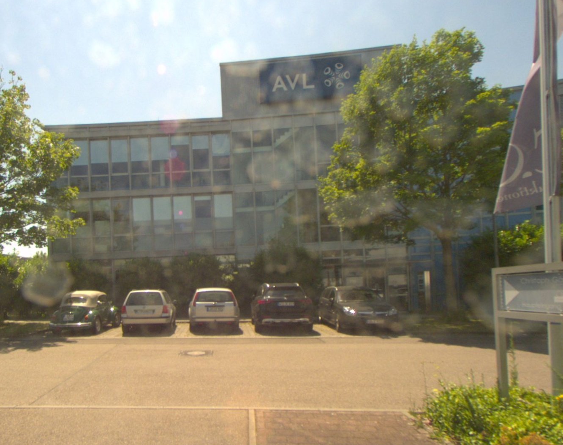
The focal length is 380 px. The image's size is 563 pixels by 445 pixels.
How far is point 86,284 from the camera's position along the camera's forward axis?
54.3 ft

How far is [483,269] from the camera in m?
19.8

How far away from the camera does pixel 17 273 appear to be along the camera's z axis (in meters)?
16.6

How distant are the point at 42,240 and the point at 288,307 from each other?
10660 mm

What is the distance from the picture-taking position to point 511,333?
13.0ft

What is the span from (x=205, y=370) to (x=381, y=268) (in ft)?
56.9

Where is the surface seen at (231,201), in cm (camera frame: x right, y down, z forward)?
(-305, -122, 2306)

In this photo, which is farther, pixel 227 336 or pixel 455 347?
pixel 227 336

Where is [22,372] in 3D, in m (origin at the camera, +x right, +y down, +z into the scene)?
(-5.24, 2.97, 6.57)

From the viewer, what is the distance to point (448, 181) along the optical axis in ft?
52.0

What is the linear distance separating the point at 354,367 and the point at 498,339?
4.51 metres

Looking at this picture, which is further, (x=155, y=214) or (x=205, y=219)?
(x=205, y=219)

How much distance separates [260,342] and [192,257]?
8497 millimetres

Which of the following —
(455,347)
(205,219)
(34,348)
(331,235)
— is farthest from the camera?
(331,235)

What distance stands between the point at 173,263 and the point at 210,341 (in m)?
8.53

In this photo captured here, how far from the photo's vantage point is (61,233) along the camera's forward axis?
46.7 feet

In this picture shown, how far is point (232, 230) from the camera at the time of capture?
2274 centimetres

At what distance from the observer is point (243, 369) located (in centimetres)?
764

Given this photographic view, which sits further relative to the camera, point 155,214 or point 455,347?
point 155,214

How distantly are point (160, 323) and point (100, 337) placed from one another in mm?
2306

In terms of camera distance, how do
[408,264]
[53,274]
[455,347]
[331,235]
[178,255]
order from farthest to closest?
1. [331,235]
2. [408,264]
3. [178,255]
4. [53,274]
5. [455,347]

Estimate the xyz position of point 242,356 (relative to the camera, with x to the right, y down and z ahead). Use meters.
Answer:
(-0.95, 3.22, 9.01)

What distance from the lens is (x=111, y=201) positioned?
70.3 feet
